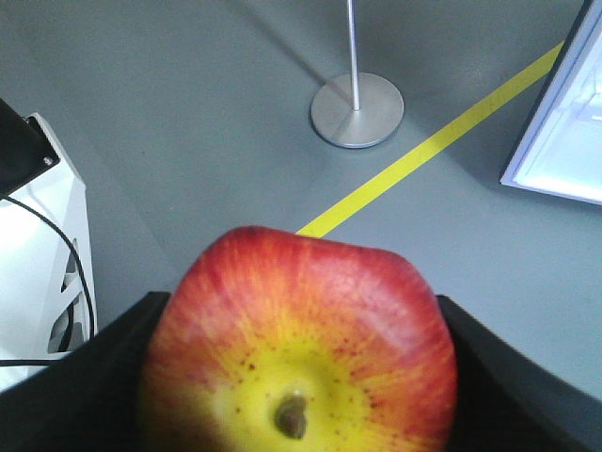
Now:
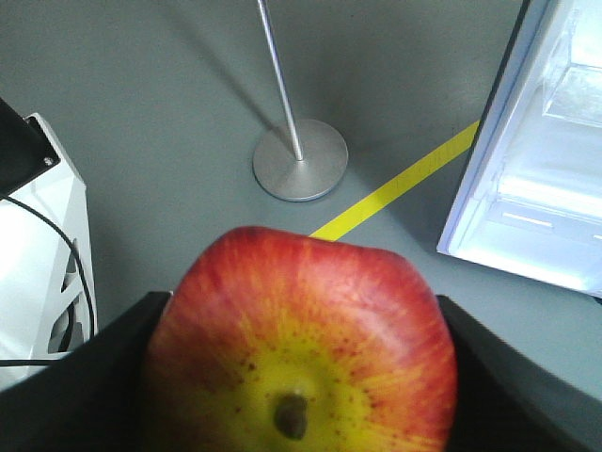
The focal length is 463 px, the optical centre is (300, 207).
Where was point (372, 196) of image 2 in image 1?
[428, 141]
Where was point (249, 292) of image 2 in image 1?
moved
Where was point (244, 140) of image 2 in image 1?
[299, 96]
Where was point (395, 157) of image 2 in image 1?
[448, 106]
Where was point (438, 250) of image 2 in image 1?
[503, 182]
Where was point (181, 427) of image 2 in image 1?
on the gripper
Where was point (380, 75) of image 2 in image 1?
[425, 33]
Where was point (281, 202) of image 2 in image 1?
[342, 150]
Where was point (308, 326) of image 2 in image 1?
moved
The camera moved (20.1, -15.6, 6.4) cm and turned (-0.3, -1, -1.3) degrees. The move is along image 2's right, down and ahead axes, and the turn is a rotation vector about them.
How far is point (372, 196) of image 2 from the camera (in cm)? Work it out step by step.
In image 1: (428, 141)
Lens distortion: small
Corrected for the turn = (428, 141) rotated by (0.3, 1, 1.3) degrees = (438, 141)
Shift in x = 438 - 372 = 66 px
Pixels from centre = 438 - 300 = 138 px
Depth = (focal length * move right - pixels from centre * move ahead) / shift = (463 * 20.1 - 138 * 6.4) / 66 = (9306.3 - 883.2) / 66 = 8423.1 / 66 = 127.6 cm
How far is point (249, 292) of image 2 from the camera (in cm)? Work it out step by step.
In image 1: it moved, so can't triangulate
Depth by eye ~ 9.1 cm
